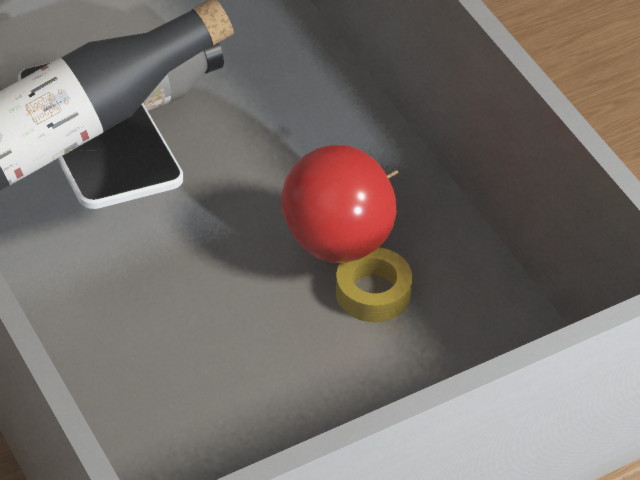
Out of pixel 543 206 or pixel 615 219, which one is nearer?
pixel 615 219

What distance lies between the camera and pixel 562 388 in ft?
3.917

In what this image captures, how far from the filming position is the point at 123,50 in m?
1.371

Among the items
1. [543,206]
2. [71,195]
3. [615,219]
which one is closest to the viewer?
[615,219]

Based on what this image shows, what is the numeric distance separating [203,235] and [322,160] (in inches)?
5.07

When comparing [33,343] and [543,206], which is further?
[543,206]

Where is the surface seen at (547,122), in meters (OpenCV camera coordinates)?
(0.150, -0.078, 1.304)

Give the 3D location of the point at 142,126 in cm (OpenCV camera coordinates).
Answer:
(-12.7, -8.1, 140.9)

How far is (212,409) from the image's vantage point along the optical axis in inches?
52.47

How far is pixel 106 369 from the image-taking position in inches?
53.26

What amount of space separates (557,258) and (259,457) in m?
0.249

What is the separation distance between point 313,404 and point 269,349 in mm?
56

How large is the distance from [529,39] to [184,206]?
0.327m

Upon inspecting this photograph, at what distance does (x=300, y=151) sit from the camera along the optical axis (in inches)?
58.68

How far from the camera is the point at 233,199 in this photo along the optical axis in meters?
1.457

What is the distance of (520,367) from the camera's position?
1152 millimetres

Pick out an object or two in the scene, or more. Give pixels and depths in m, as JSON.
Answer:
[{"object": "bottle", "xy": [96, 89], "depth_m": 1.359}]

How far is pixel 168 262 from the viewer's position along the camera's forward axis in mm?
1416
